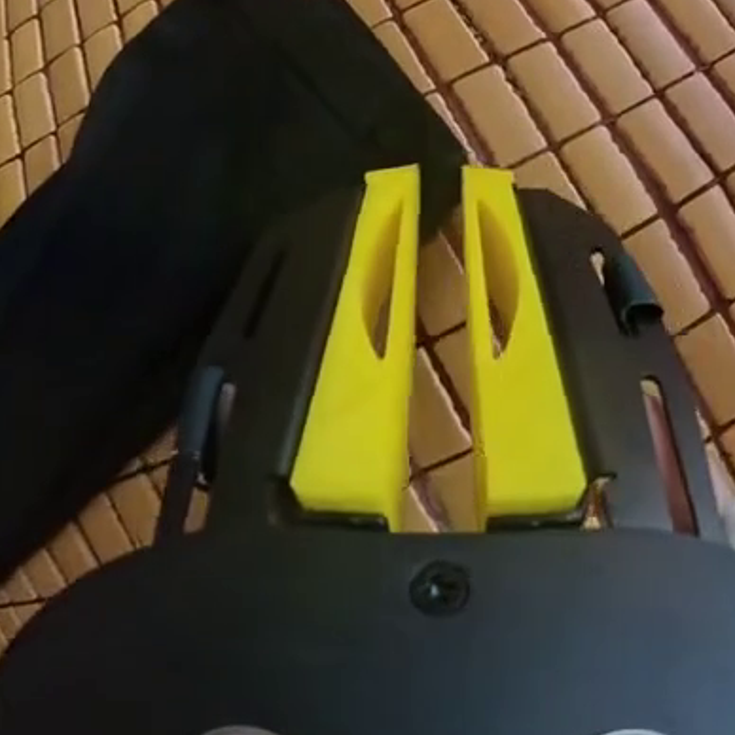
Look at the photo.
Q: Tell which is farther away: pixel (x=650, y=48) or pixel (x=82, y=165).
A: Pixel (x=82, y=165) is the farther one.
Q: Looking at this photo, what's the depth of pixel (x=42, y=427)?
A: Roughly 8 inches.
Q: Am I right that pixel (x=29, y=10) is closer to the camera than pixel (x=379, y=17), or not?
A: Nope
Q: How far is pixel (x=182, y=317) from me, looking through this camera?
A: That's 8 inches.
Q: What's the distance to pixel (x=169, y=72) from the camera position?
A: 7 inches, roughly.
